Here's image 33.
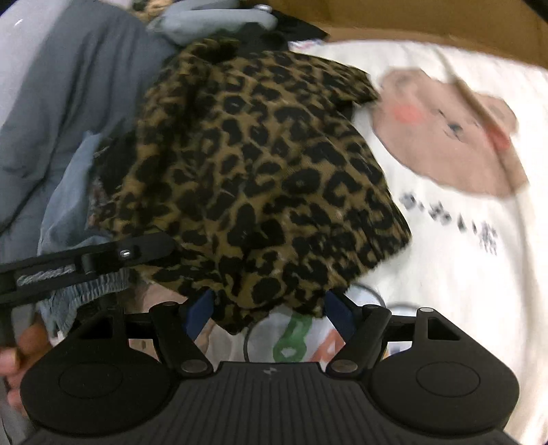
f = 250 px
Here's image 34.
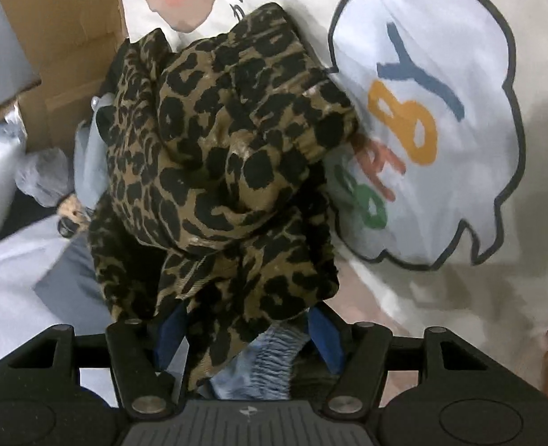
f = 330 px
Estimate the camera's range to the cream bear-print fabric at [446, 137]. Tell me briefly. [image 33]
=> Approximately 0.204 metres.
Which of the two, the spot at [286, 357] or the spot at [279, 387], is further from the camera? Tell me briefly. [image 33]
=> The spot at [286, 357] sits farther back.
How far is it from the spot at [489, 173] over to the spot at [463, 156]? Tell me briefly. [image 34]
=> About 0.013 metres apart.
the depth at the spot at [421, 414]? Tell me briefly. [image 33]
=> 0.036 metres or so.
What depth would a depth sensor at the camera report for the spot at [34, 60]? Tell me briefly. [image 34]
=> Maybe 0.485 metres.
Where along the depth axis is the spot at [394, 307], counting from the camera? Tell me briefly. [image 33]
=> 0.175 metres.
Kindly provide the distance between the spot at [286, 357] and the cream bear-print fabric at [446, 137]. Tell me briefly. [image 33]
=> Approximately 0.262 metres.
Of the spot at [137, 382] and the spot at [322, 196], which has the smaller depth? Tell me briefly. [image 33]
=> The spot at [137, 382] is closer.
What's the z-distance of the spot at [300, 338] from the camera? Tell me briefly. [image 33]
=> About 0.194 metres from the camera.
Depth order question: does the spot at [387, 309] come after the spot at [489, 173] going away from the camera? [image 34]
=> Yes
